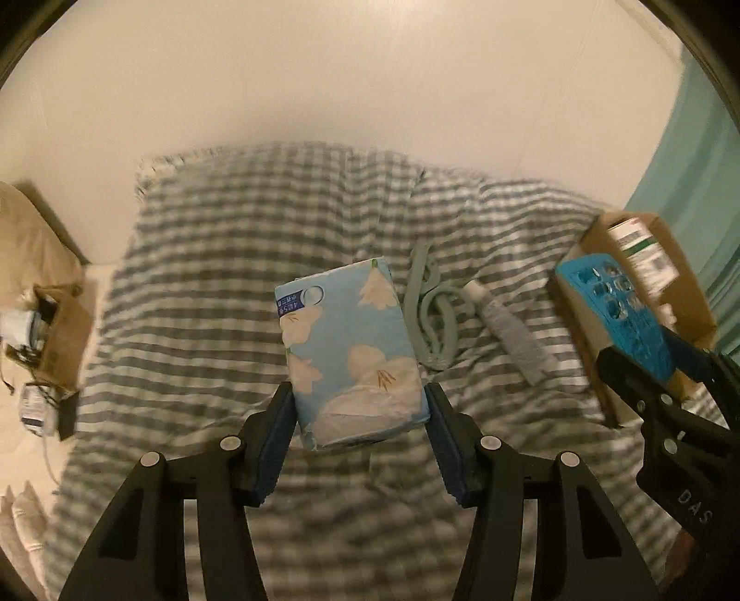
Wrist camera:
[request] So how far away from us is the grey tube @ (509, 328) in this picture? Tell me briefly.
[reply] 23.1 cm.
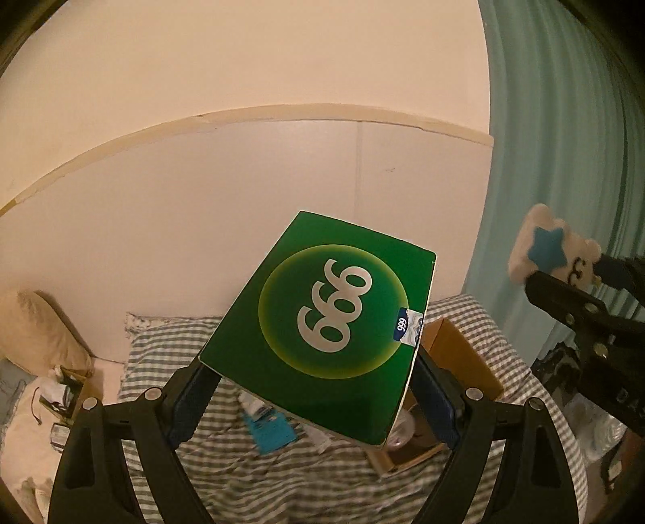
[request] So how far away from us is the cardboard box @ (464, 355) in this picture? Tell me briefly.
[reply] 37.0 cm.
